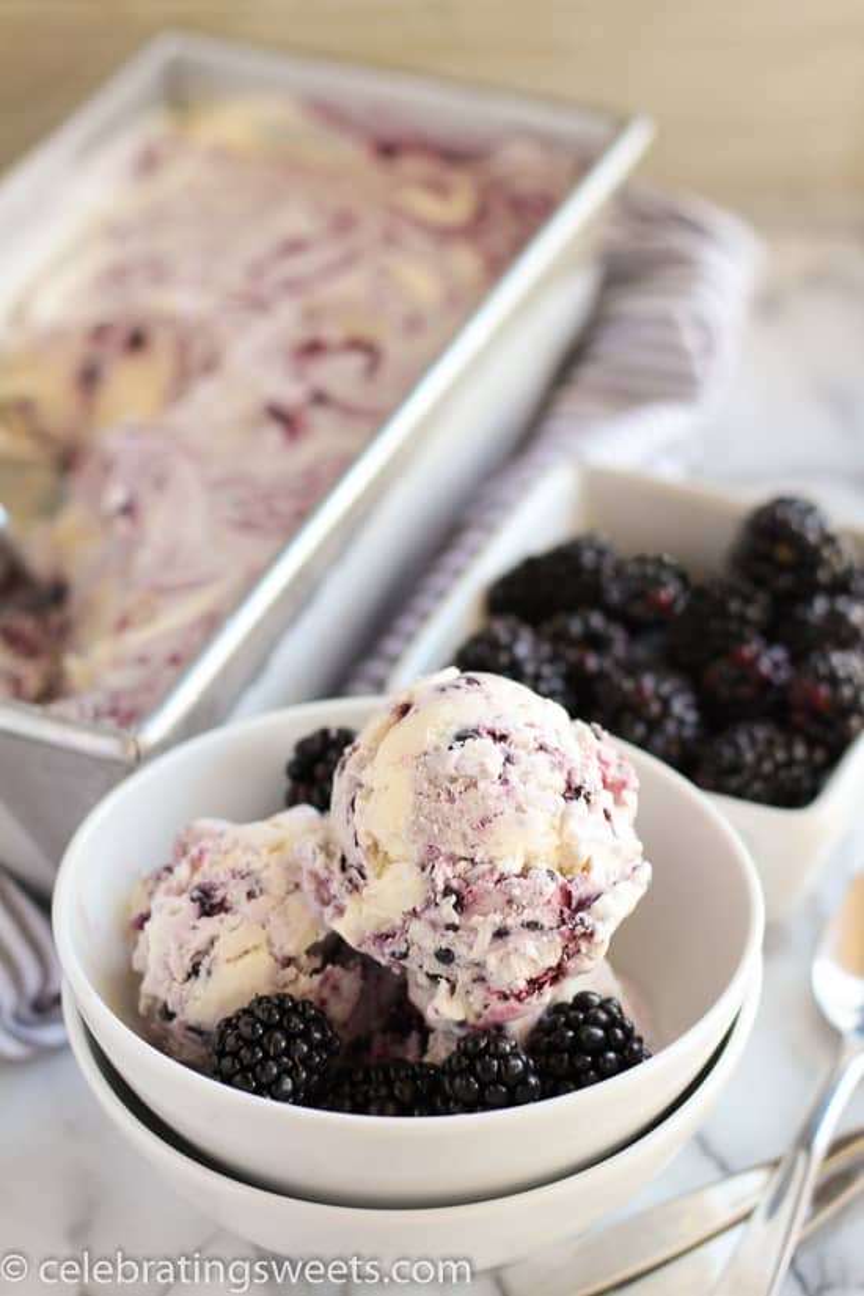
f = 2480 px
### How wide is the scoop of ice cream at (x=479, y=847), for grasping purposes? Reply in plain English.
Close to 59 mm.

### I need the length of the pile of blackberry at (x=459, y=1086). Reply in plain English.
Probably 77 mm.

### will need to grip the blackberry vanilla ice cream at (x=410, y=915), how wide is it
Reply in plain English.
Maybe 94 mm.

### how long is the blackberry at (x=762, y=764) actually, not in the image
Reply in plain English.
Roughly 27 mm.

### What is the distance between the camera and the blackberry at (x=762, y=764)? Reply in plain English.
It's roughly 527 mm from the lens.

